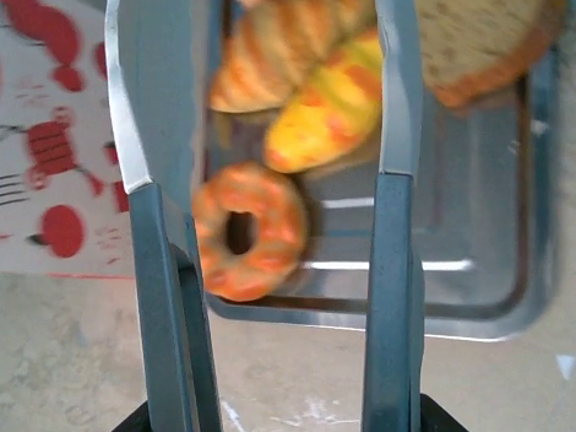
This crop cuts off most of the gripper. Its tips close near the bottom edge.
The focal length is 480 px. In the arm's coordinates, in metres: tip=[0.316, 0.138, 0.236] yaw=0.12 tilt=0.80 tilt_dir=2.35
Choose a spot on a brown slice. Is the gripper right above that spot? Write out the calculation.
Brown slice: at (489, 25)
Going straight down, the gripper lands at: (492, 346)
Error right in the picture ≈ 0.016 m
Error up in the picture ≈ 0.179 m
Picture right, in the arm's axes = (cos(yaw), sin(yaw)) = (cos(0.12), sin(0.12)) = (0.993, 0.120)
Picture up, in the arm's axes = (-sin(yaw), cos(yaw)) = (-0.120, 0.993)
Move = error right × picture right + error up × picture up = 0.016 × (0.993, 0.120) + 0.179 × (-0.120, 0.993) = (-0.006, 0.180) m
New position = tip + move = (0.316, 0.138) + (-0.006, 0.180) = (0.310, 0.318) m
Length of the move = √((-0.006)² + 0.180²) = 0.180 m
Lined up (within 0.02 m)? 0.180 ≥ 0.02, so no
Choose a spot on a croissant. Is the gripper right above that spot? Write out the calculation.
Croissant: at (287, 39)
Going straight down, the gripper lands at: (492, 346)
Error right in the picture ≈ -0.109 m
Error up in the picture ≈ 0.206 m
Picture right, in the arm's axes = (cos(yaw), sin(yaw)) = (cos(0.12), sin(0.12)) = (0.993, 0.120)
Picture up, in the arm's axes = (-sin(yaw), cos(yaw)) = (-0.120, 0.993)
Move = error right × picture right + error up × picture up = -0.109 × (0.993, 0.120) + 0.206 × (-0.120, 0.993) = (-0.133, 0.191) m
New position = tip + move = (0.316, 0.138) + (-0.133, 0.191) = (0.183, 0.329) m
Length of the move = √((-0.133)² + 0.191²) = 0.233 m
Lined up (within 0.02 m)? 0.233 ≥ 0.02, so no
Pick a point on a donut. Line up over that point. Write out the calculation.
Donut: at (248, 231)
Going straight down, the gripper lands at: (492, 346)
Error right in the picture ≈ -0.176 m
Error up in the picture ≈ 0.086 m
Picture right, in the arm's axes = (cos(yaw), sin(yaw)) = (cos(0.12), sin(0.12)) = (0.993, 0.120)
Picture up, in the arm's axes = (-sin(yaw), cos(yaw)) = (-0.120, 0.993)
Move = error right × picture right + error up × picture up = -0.176 × (0.993, 0.120) + 0.086 × (-0.120, 0.993) = (-0.185, 0.064) m
New position = tip + move = (0.316, 0.138) + (-0.185, 0.064) = (0.131, 0.202) m
Length of the move = √((-0.185)² + 0.064²) = 0.196 m
Lined up already (within 0.02 m)? 0.196 ≥ 0.02, so no
